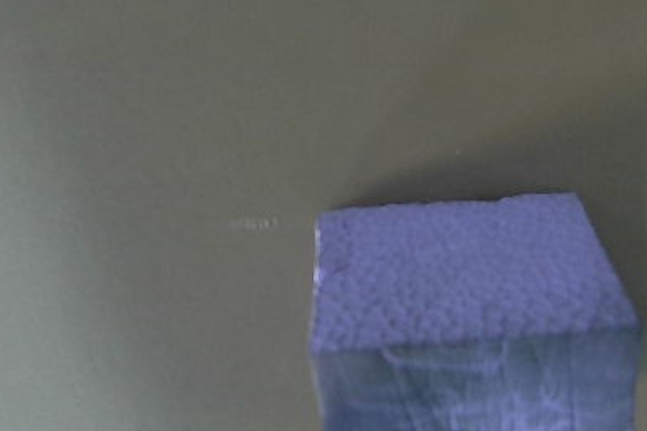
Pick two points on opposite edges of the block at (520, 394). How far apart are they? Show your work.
Physical span ≈ 5.6 cm
Edge pixels: (319, 394), (632, 394)
Span in pixels = 632 − 319 = 313 px
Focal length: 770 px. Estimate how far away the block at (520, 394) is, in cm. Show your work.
Distance from the camera = focal length × physical span / span in pixels = 770 × 5.6 / 313 = 13.8 cm
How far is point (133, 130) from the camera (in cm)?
17.2
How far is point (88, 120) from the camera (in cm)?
17.1
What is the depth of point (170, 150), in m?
0.17
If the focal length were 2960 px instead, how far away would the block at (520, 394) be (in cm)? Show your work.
Distance from the camera = focal length × physical span / span in pixels = 2960 × 5.6 / 313 = 53.0 cm
